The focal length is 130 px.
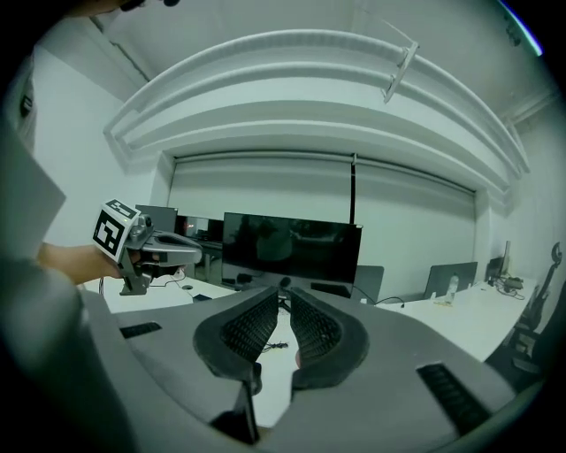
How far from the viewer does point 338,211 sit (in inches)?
38.69

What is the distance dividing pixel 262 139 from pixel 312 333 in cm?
113.1

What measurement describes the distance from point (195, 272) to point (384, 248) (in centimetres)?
143.8

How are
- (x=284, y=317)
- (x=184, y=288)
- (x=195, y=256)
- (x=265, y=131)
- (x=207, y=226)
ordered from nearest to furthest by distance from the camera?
1. (x=195, y=256)
2. (x=284, y=317)
3. (x=184, y=288)
4. (x=265, y=131)
5. (x=207, y=226)

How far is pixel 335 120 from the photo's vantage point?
0.818m

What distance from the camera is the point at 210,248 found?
0.863m

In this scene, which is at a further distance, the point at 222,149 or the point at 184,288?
the point at 222,149

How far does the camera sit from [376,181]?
3.103 ft

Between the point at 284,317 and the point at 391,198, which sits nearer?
the point at 284,317

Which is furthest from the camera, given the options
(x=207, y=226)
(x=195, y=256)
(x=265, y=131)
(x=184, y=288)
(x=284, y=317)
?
(x=207, y=226)

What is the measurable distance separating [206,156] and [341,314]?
151.1cm

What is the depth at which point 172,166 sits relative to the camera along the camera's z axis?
1.214 m

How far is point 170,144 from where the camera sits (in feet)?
3.301

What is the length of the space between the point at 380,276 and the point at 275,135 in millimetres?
1142

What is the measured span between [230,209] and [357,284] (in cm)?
109.0

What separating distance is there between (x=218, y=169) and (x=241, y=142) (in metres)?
0.351

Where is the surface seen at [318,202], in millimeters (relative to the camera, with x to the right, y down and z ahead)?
(269, -173, 1007)

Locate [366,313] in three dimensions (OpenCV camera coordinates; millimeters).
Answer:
(47, 51, 61)

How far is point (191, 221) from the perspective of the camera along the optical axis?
1097mm

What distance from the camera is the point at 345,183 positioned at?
3.230 ft

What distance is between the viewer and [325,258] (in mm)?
551

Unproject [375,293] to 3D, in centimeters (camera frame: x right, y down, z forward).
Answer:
(53.0, 39.9, 64.0)
